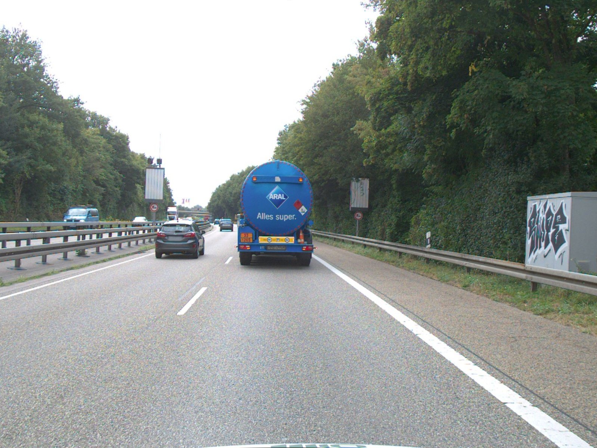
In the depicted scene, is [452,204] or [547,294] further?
[452,204]

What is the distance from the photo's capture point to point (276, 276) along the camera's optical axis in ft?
56.3

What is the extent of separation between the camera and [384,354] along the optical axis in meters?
7.09

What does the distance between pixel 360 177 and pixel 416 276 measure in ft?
84.9

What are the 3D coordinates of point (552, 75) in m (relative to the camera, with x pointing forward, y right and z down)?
(16.86, 7.04, -3.94)

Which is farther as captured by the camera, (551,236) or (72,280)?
(72,280)

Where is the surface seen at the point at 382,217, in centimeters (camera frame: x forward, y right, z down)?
(3732, 516, -37)

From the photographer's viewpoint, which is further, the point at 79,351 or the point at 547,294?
the point at 547,294

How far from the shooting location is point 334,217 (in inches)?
2295

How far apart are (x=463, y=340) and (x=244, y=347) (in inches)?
118

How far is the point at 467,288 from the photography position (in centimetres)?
1431

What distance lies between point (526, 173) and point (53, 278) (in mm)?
13013

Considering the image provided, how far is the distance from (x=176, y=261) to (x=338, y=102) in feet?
64.0

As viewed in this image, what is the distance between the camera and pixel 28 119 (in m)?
59.5

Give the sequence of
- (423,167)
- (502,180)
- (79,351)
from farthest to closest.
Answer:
(423,167), (502,180), (79,351)

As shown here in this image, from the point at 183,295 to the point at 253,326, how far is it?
3925 mm

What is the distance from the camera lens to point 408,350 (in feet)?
24.1

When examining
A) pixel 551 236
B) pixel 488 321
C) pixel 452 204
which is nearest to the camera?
pixel 488 321

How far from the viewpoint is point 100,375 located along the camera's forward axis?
231 inches

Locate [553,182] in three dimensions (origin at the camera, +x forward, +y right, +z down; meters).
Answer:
(17.65, 7.42, -1.15)

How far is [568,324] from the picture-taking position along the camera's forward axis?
9435mm

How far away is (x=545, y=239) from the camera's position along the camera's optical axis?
1335 cm

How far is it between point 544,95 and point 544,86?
0.28 m
